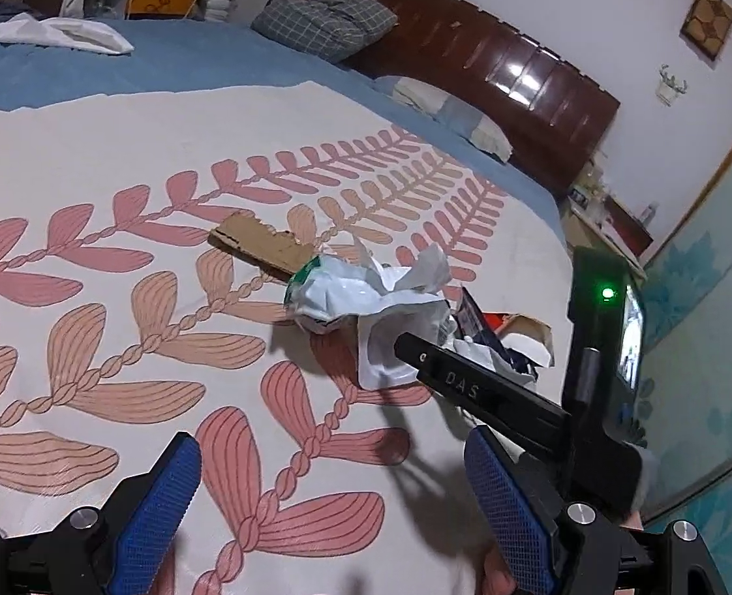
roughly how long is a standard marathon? about 42 kilometres
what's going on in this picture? a black handheld gripper is held over a bed, with crumpled packaging and a bit of cardboard lying on the leafy cover.
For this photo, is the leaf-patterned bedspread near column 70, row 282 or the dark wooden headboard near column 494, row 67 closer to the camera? The leaf-patterned bedspread.
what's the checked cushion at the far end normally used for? it's normally used for resting your head or leaning on.
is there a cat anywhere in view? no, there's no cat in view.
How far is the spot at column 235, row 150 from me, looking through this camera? 0.514 meters.
